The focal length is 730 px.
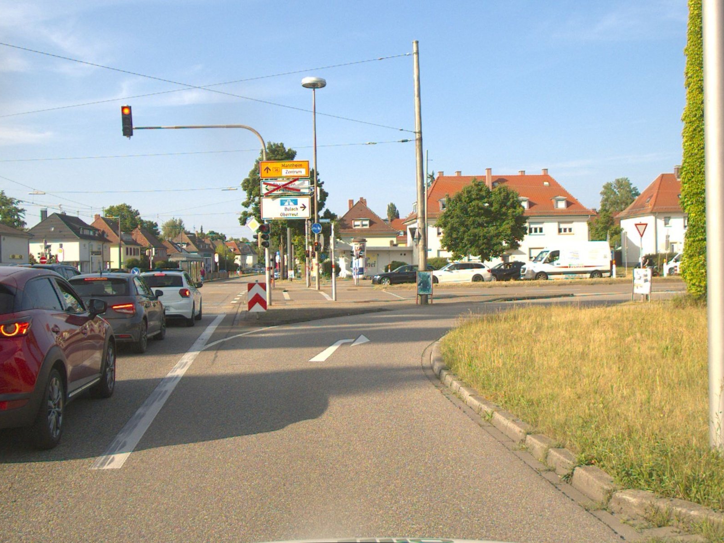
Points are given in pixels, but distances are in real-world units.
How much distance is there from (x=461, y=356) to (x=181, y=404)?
12.9ft

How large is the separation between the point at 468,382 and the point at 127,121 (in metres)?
23.4

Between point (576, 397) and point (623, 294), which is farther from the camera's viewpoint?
point (623, 294)

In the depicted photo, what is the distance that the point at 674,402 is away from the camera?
7291 mm

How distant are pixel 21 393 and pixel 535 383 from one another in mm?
5376

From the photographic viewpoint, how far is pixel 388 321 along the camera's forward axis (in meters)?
20.4

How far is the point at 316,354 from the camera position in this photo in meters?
13.3

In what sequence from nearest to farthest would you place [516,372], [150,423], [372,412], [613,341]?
[150,423], [372,412], [516,372], [613,341]

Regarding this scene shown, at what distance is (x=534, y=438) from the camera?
6.40m

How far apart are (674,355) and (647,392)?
392 cm

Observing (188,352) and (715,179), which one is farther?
(188,352)

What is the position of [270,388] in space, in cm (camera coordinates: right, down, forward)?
(-120, 145, 954)

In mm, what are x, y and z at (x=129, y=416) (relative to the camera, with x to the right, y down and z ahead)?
(-2466, 1459, 7739)

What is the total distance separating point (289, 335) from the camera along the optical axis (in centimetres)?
1686

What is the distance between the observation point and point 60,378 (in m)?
6.53

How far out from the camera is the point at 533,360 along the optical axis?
417 inches

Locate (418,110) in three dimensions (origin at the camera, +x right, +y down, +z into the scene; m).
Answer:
(2.22, -6.01, 28.65)

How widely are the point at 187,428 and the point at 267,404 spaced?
131cm

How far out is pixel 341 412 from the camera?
25.7 feet

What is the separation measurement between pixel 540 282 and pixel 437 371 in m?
32.7

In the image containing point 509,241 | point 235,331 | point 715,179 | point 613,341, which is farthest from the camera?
point 509,241

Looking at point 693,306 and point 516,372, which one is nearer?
point 516,372

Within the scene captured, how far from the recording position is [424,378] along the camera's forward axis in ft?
33.4
